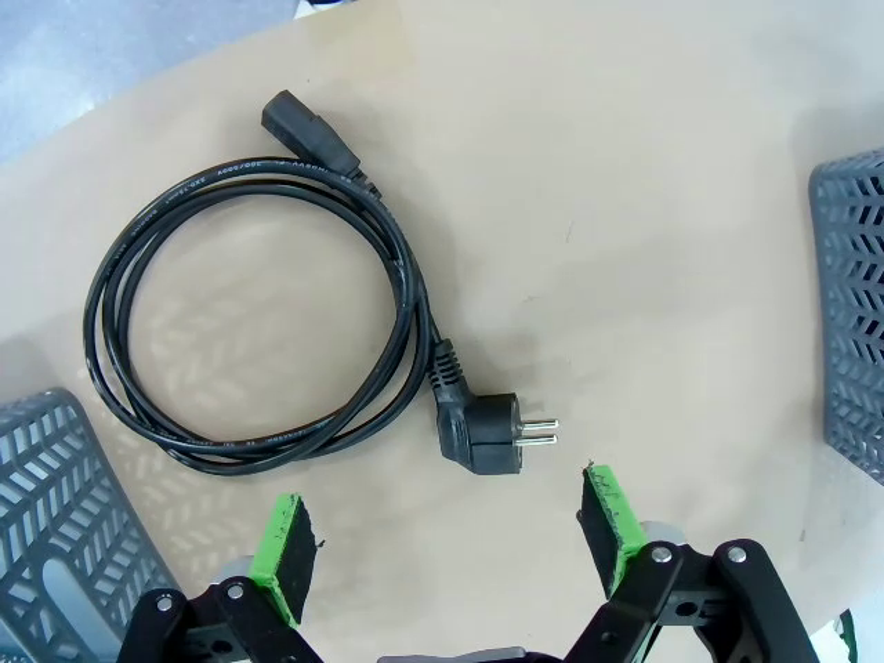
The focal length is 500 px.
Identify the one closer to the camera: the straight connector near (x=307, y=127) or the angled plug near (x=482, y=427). straight connector
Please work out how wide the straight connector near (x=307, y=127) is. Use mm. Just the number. 16
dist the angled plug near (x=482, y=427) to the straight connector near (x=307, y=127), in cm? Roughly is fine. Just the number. 14
